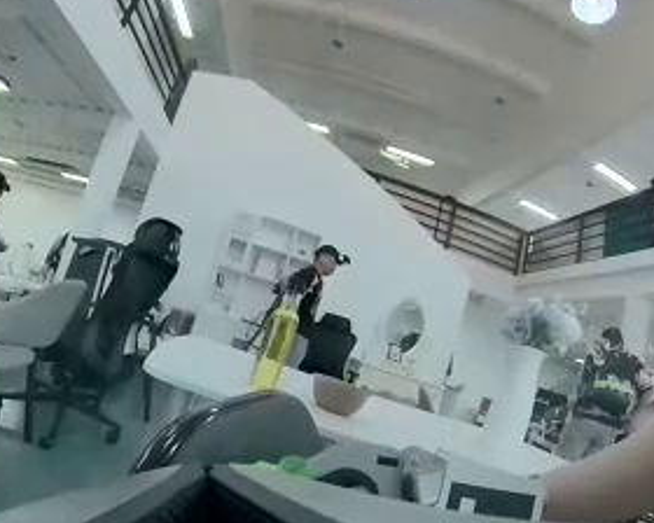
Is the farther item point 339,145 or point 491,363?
point 339,145

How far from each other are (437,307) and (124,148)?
355.3 centimetres

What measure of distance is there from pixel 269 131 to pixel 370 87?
12.284 feet

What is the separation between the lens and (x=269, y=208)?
3.63 metres

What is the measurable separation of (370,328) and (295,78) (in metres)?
5.36

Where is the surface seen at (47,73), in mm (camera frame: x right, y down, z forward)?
(-2454, -1921, 2446)

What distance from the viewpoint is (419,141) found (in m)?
7.88

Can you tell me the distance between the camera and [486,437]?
71.5 centimetres

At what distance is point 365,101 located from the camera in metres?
7.11

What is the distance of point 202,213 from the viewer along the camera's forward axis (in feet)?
11.31

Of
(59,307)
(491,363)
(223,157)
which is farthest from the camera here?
(491,363)

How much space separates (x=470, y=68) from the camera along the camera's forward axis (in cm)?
579.2

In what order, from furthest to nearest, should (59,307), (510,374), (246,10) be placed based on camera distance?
(246,10), (59,307), (510,374)

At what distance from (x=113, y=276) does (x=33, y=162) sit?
529.8 cm

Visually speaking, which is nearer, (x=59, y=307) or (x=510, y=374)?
(x=510, y=374)

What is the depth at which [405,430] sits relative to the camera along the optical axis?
0.67 metres

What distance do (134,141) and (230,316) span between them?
1.92 metres

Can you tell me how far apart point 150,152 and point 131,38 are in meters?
1.27

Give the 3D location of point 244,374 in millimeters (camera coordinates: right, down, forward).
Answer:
(-156, 226, 667)

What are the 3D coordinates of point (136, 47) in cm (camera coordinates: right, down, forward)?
(-159.3, -206.3, 270.3)

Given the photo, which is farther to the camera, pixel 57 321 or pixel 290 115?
pixel 290 115

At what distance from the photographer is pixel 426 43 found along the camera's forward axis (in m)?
5.52

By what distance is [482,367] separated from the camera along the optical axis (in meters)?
6.29
